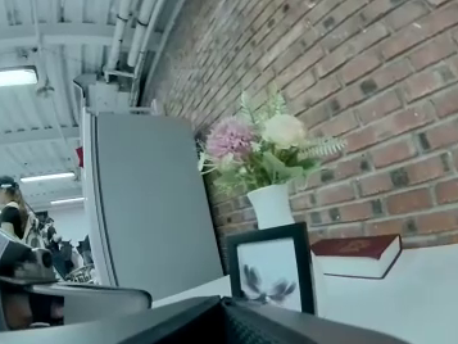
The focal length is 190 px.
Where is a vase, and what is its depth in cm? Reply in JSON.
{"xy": [272, 206], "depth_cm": 24.9}
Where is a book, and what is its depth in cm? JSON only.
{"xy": [354, 256], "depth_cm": 32.4}
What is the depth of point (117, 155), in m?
0.79
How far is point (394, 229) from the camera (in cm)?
37.1
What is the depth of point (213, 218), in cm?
107.6
